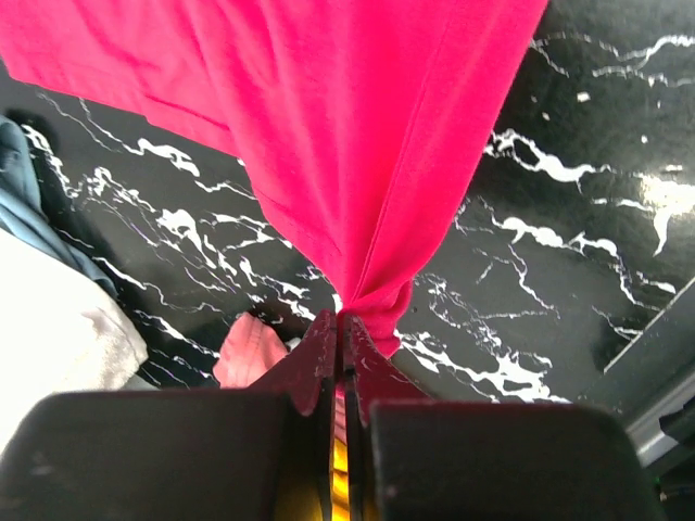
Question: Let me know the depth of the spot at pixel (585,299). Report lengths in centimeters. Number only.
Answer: 21.3

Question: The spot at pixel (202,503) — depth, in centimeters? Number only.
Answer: 3.5

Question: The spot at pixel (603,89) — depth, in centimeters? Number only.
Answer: 16.8

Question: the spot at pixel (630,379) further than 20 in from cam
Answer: no

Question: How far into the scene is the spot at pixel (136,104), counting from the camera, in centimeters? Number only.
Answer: 27.4

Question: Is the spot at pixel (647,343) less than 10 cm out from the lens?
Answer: no

